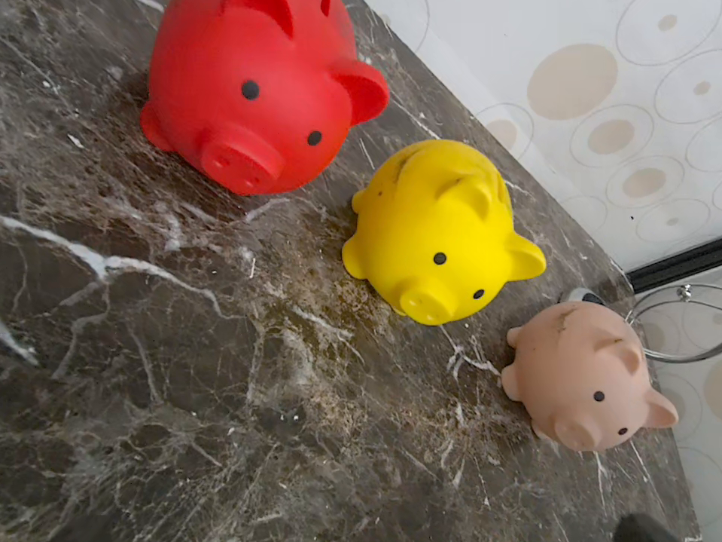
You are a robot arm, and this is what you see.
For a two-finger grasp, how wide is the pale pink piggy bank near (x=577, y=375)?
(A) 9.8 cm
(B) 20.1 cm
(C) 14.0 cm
A
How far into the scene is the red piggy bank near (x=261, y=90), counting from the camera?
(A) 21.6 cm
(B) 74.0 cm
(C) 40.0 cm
A
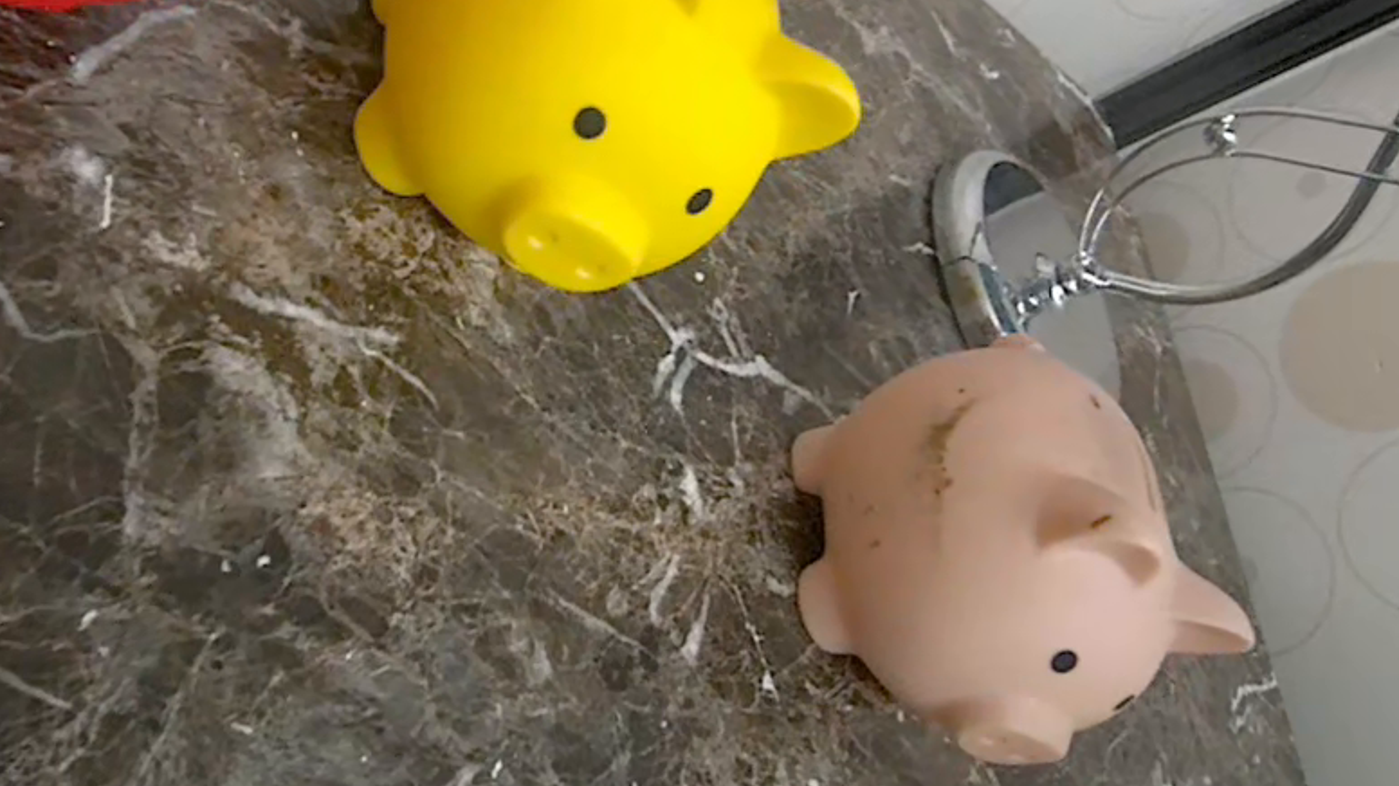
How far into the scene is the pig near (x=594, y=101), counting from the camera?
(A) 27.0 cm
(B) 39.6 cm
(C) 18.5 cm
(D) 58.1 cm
A
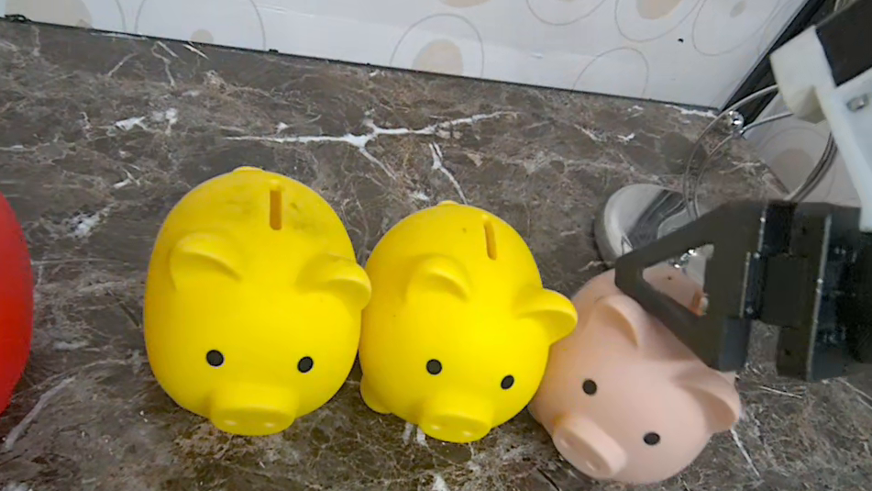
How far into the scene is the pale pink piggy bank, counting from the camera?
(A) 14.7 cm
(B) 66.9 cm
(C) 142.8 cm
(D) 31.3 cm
D
